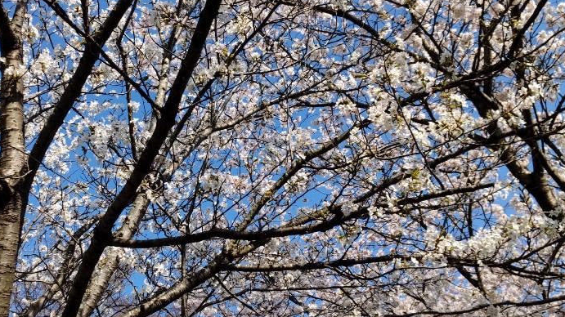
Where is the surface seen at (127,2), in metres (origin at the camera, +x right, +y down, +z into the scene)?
(-0.79, -0.79, 3.18)

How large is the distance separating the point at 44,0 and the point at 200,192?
212cm

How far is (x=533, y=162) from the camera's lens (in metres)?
5.82

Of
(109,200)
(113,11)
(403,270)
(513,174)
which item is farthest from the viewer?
(513,174)

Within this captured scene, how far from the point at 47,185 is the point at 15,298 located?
181 centimetres

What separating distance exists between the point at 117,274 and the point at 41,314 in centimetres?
206

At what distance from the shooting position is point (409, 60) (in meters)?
4.71

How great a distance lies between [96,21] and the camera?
12.5 ft

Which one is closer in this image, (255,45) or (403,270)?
(403,270)

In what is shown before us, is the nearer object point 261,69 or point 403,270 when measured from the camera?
point 403,270

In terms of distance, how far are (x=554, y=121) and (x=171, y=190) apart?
110 inches

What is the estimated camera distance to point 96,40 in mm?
3124

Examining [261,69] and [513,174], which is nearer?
[261,69]

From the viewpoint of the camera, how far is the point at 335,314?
485 centimetres

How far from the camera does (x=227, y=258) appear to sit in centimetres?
367

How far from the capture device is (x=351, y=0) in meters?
5.05

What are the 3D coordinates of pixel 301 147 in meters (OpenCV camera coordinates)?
(0.17, -0.10, 6.07)

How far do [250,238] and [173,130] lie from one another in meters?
1.95

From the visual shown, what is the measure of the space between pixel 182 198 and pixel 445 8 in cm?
315

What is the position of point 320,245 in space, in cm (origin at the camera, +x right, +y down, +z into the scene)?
(31, 72, 529)

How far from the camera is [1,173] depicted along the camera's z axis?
3.36 metres

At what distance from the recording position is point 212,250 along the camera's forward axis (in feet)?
17.9

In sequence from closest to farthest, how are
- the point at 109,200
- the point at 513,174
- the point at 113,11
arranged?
the point at 113,11 → the point at 109,200 → the point at 513,174
